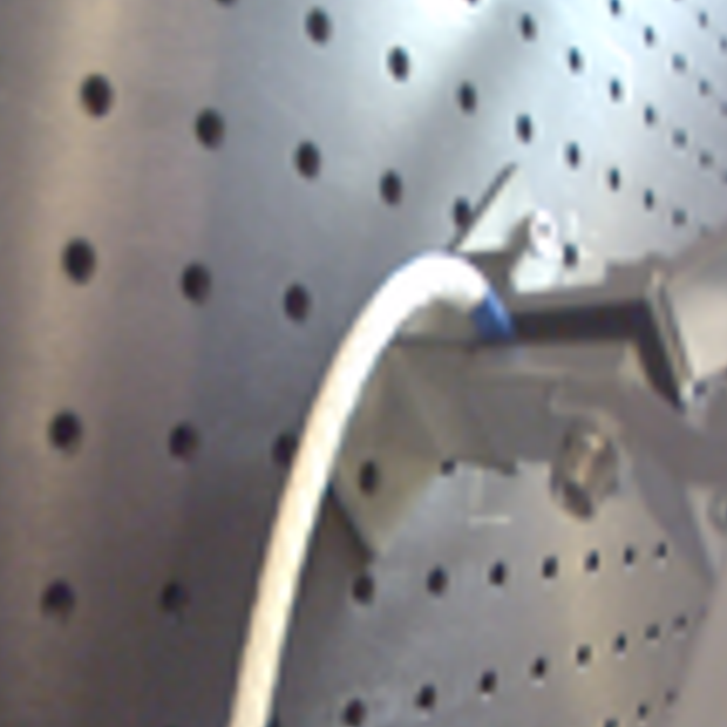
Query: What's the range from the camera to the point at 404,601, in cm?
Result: roughly 17.8 centimeters
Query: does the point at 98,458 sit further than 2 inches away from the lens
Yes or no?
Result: yes
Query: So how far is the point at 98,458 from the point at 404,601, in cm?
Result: roughly 8.4 centimeters
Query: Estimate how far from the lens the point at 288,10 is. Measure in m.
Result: roughly 0.153 meters
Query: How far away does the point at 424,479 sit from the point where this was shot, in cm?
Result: roughly 17.7 centimeters
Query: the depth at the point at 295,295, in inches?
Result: roughly 6.8 inches
